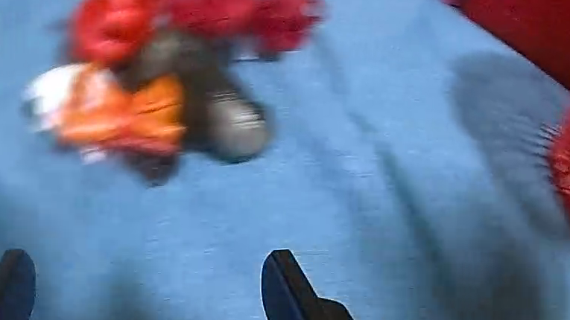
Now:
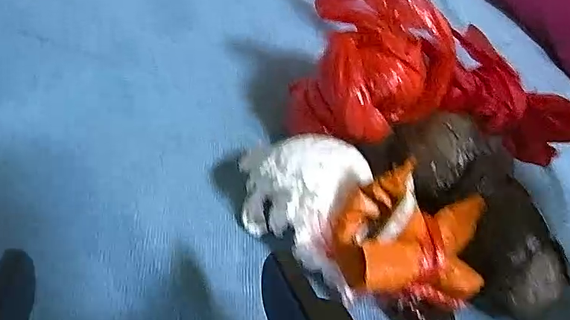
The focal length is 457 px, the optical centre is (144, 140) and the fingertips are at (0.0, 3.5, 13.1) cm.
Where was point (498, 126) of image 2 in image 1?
[221, 28]
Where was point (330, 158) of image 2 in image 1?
[66, 74]
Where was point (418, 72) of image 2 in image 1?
[133, 7]
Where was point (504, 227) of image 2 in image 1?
[201, 90]
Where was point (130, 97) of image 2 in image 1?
out of view
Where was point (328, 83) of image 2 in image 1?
[79, 31]
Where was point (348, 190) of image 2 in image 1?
[71, 89]
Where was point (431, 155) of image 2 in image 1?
[147, 58]
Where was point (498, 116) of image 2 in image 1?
[212, 21]
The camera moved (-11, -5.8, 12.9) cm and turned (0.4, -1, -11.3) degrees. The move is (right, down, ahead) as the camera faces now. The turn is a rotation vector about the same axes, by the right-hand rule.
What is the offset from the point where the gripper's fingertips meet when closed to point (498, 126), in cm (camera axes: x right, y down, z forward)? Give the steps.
In image 1: (221, 28)
Lens distortion: too large to triangulate
Estimated depth ~ 18.3 cm
Right of the camera ~ 18.2 cm
Down from the camera ~ -0.7 cm
From the fingertips = (right, down, depth) - fingertips = (18.2, -0.7, 18.3) - (0.0, 3.5, 13.1) = (18.2, -4.2, 5.2) cm
Is that point where the fingertips would close? no
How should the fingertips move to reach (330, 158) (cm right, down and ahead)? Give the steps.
In image 1: (66, 74)
Lens distortion: small
Corrected for the turn = (66, 74) rotated by (-0.4, 1, 11.3) degrees = (88, 64)
Shift in x = 88 - 330 = -242 px
Pixels from centre = 88 - 144 = -56 px
Depth = (focal length * move right - pixels from centre * move ahead) / shift = (457 * (-11) - (-56) * 12.9) / (-242) = (-5027 - (-722.4)) / (-242) = -4304.6 / (-242) = 17.8 cm
Right of the camera ~ 7.7 cm
Down from the camera ~ 0.7 cm
From the fingertips = (right, down, depth) - fingertips = (7.7, 0.7, 17.8) - (0.0, 3.5, 13.1) = (7.7, -2.8, 4.7) cm
Is that point where the fingertips would close? no
